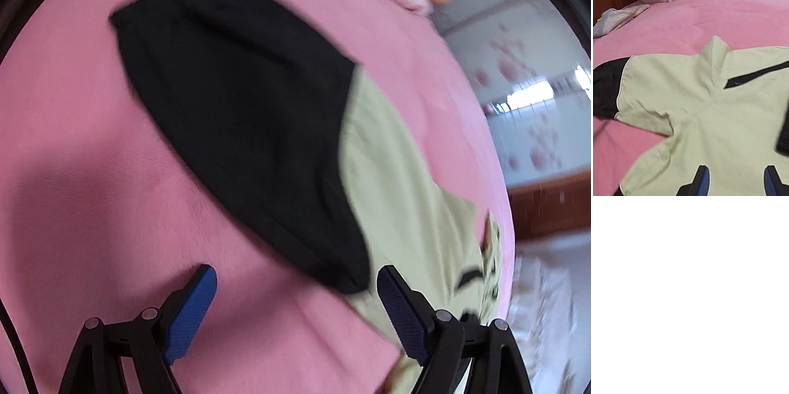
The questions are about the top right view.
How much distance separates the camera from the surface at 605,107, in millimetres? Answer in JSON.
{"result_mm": 354}
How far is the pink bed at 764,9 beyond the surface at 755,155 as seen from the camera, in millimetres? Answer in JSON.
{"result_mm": 359}
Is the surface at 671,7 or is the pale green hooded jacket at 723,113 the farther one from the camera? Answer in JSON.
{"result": "surface at 671,7"}
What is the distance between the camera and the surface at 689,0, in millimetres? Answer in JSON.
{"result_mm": 820}
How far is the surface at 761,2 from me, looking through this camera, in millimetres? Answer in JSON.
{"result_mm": 621}
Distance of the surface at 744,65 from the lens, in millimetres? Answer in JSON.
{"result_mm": 317}
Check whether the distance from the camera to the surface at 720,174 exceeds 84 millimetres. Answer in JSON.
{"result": true}
